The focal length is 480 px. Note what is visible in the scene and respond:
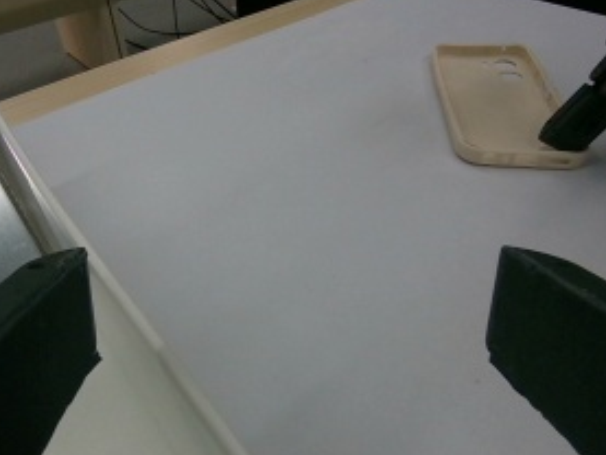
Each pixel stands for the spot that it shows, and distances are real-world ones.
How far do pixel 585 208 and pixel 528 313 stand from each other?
246mm

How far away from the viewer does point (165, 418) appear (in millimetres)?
189

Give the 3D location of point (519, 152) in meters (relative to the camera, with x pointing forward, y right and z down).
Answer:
(0.325, 0.140, -0.049)

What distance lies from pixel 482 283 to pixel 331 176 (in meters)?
0.115

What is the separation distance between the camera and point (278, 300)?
0.239 meters

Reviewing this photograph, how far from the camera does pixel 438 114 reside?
37.5 centimetres

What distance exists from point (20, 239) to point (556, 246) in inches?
11.25

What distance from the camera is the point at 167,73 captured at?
16.58 inches

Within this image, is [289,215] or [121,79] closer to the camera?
[289,215]

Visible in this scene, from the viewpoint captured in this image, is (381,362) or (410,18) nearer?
(381,362)

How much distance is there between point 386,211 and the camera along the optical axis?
29.2 centimetres

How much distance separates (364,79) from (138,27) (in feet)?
6.497

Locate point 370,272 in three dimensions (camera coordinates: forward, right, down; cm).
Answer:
(25.6, 3.5, 2.4)

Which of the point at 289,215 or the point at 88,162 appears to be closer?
the point at 289,215

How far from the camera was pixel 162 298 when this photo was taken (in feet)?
0.771

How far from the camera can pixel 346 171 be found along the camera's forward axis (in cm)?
32.0

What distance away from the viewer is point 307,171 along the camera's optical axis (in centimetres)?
31.9

